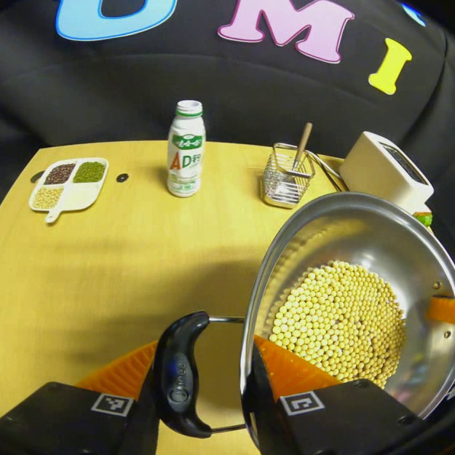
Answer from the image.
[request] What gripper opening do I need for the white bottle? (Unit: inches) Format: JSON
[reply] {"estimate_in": 2.3}
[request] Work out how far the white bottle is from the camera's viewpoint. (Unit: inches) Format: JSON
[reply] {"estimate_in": 13.6}
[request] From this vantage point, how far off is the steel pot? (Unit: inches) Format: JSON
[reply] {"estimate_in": 7.9}
